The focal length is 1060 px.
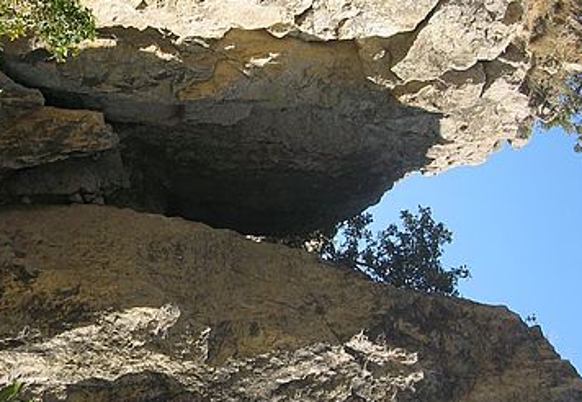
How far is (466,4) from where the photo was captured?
1772 centimetres

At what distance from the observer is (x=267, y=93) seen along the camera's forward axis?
1845 cm

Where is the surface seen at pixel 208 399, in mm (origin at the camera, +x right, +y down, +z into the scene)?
(-1123, 2696, 14363)

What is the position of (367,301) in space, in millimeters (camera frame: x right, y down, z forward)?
(1162, 1544, 16355)

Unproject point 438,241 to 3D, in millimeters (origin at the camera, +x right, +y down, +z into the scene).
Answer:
(3489, 947, 25263)

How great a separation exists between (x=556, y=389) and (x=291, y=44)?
7.01 m

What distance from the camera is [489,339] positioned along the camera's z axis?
17.4 m

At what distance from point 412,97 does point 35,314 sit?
7.96m

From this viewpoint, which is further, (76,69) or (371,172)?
(371,172)

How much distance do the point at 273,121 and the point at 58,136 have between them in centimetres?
414

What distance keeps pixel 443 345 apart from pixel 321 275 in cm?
223

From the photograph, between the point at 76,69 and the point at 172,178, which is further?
the point at 172,178

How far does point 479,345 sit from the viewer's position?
17.2 m

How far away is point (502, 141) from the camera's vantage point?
2026cm

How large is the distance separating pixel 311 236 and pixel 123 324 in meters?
9.57

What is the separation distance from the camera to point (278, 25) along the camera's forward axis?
1753 cm

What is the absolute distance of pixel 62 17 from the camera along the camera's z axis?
14.2m

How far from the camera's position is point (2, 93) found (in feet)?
54.3

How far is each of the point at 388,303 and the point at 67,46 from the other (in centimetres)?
626

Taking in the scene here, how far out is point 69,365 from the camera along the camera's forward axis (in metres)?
13.9
